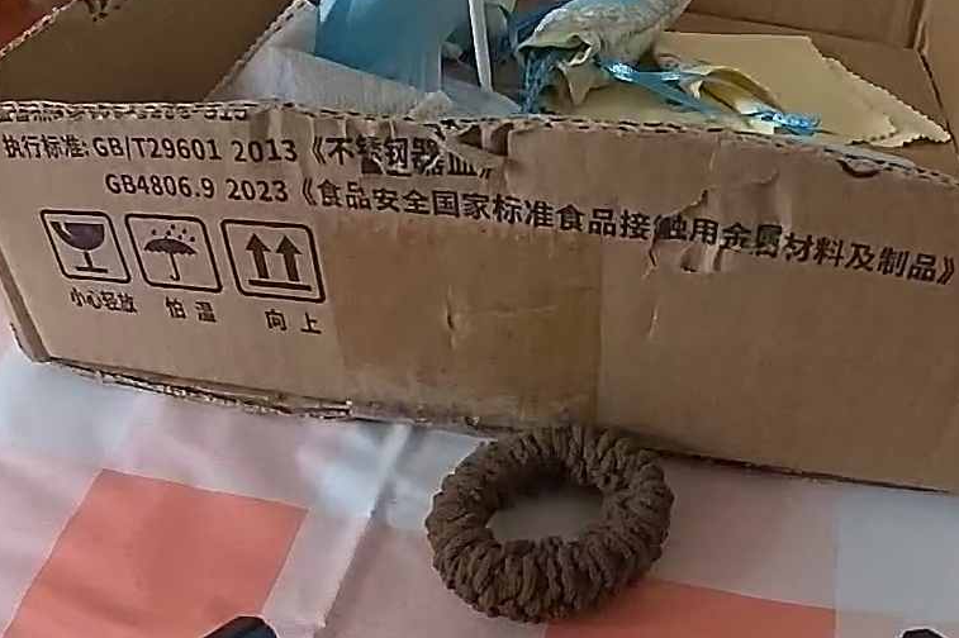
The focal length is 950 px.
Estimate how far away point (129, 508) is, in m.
0.192
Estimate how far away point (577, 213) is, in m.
0.161
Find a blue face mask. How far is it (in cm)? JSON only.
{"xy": [390, 10], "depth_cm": 23.1}
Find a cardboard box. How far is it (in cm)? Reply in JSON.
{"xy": [699, 291], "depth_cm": 16.8}
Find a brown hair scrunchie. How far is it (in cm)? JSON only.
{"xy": [552, 576], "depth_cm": 17.0}
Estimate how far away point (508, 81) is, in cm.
27.6
